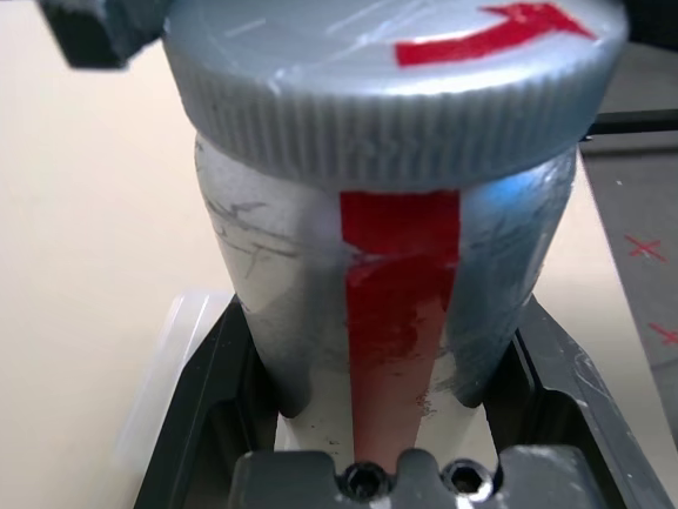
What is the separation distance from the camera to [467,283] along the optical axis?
0.199 feet

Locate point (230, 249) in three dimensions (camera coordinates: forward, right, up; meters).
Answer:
(0.067, -0.016, 0.001)

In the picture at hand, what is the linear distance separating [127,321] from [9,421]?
0.080 m

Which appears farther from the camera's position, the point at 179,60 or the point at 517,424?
the point at 517,424

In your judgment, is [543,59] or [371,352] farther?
[371,352]

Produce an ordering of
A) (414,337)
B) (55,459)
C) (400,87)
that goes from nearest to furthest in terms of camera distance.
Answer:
(400,87) → (414,337) → (55,459)

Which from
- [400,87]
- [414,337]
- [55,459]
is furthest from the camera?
[55,459]

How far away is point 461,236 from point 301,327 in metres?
0.027

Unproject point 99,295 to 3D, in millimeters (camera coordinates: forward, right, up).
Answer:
(308, -160, -28)

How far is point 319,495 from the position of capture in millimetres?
58

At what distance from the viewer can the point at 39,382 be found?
0.266 metres

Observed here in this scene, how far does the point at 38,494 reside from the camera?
0.225 metres

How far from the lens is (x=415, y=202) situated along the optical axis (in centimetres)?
5.2

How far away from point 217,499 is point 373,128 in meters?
0.065

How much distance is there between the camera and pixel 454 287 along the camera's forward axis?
0.198ft

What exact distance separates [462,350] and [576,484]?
0.023 metres

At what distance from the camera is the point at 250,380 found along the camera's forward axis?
0.084 meters

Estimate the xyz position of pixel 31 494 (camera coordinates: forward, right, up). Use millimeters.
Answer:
(225, -153, -119)

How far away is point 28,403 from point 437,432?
10.28 inches

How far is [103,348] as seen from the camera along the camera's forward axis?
281mm

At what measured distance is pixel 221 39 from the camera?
5.0cm

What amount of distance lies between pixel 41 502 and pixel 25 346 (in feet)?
0.330
